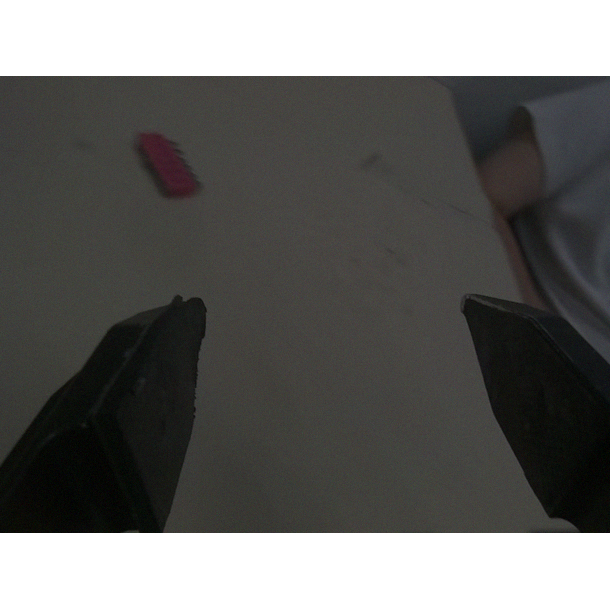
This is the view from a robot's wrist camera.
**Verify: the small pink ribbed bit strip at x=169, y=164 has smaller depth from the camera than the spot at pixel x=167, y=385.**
No

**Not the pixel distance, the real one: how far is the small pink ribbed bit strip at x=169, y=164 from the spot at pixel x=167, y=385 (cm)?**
20.0 centimeters

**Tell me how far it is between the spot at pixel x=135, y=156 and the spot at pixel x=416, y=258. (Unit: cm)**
22.2 centimeters

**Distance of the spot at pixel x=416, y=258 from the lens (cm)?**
31.2 centimeters

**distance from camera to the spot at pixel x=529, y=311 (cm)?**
7.5 centimeters

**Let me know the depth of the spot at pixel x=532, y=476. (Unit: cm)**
6.9 centimeters

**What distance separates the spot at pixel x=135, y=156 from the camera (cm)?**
23.3 centimeters

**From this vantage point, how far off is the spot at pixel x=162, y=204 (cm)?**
21.9 centimeters

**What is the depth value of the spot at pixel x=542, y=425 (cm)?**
6.6 centimeters

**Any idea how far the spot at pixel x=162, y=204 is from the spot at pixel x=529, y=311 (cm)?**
20.4 centimeters

